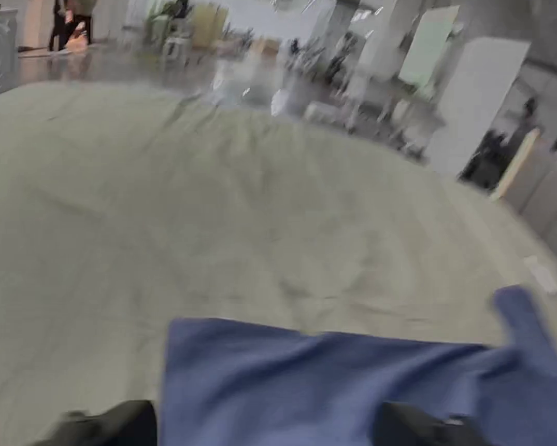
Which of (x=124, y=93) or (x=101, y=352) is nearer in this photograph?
(x=101, y=352)

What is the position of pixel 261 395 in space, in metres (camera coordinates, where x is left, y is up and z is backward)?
(0.011, -0.122, -0.185)

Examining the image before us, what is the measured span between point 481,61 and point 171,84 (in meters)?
3.395

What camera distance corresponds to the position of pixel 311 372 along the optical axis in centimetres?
21.2

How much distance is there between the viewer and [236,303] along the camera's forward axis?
25.7 cm

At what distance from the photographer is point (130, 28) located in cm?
474.6

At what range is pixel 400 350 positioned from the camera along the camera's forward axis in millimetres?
256

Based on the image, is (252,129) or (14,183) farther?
(252,129)

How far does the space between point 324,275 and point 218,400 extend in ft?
0.623

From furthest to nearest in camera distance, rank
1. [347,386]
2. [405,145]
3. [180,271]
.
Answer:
[405,145] > [180,271] > [347,386]

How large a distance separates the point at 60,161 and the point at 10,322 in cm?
28.4

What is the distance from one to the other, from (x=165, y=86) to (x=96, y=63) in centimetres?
156.9

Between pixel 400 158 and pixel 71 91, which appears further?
pixel 400 158

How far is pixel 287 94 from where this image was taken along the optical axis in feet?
13.422

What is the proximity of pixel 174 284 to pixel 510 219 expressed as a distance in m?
1.260

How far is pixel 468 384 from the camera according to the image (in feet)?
0.784

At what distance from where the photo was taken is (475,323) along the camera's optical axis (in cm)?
35.5

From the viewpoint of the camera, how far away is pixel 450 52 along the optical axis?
3.199 m

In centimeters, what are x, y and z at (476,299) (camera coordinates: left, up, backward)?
(-33.1, -11.3, -40.8)

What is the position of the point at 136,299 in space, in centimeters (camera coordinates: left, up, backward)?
(12.1, -6.2, -22.6)

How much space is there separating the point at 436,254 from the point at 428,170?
0.642 meters

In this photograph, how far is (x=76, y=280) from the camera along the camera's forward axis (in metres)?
0.219

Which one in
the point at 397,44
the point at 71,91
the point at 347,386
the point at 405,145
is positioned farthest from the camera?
the point at 397,44
